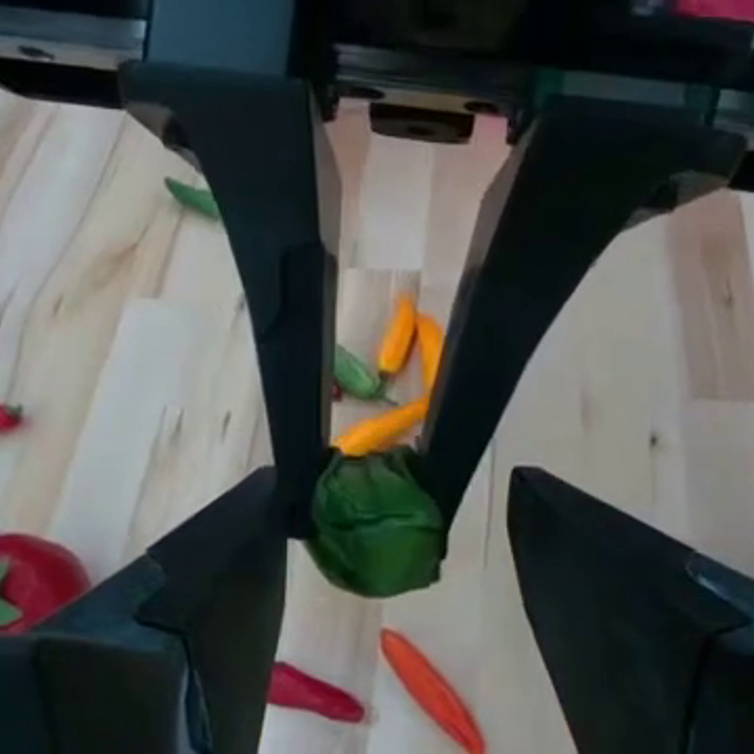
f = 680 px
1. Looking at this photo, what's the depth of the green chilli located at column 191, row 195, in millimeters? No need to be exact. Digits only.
438
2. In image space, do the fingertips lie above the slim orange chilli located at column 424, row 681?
yes
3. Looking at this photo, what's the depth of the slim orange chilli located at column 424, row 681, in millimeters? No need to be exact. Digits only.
280
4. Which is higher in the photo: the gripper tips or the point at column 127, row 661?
the gripper tips
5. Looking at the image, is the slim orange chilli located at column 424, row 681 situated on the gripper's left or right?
right
